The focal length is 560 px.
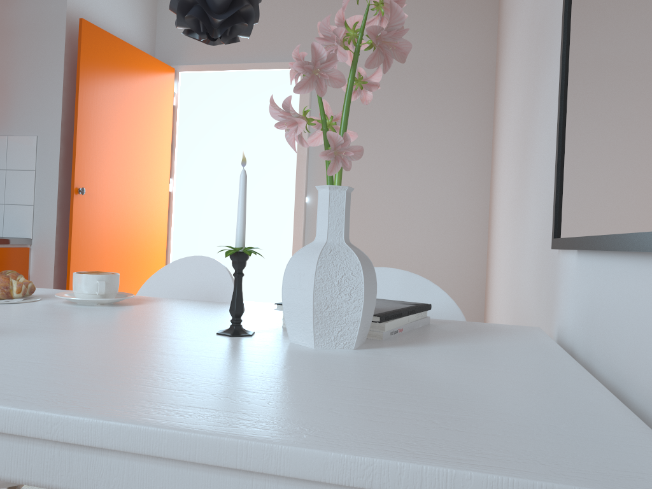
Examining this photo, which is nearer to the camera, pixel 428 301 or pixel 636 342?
pixel 636 342

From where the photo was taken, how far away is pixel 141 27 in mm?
3692

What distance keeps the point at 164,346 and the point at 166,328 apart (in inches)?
6.2

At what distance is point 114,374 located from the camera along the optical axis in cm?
62

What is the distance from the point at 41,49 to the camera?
9.90ft

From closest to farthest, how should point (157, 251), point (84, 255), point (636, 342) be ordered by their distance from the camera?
point (636, 342)
point (84, 255)
point (157, 251)

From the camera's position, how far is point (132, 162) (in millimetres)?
3384

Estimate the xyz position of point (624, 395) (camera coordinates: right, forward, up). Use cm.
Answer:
(38, 68, -19)

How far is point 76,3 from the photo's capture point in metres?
3.05

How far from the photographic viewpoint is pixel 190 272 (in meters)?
1.56

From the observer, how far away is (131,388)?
565 millimetres

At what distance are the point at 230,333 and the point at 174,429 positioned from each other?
0.44m

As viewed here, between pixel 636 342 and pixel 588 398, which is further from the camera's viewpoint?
pixel 636 342

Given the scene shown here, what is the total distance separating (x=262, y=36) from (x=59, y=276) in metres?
1.95

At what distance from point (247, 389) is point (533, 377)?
362mm

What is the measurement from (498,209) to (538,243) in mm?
1288

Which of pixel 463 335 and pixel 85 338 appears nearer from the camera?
pixel 85 338

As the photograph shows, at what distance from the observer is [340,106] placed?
355 centimetres

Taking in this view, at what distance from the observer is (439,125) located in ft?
11.2

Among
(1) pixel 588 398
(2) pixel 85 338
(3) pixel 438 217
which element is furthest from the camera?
(3) pixel 438 217

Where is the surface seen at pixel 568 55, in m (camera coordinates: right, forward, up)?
(0.50, 1.08, 0.35)

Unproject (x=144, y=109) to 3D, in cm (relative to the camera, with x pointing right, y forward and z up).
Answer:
(-101, 347, 79)

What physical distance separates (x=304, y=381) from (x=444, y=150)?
2964 mm
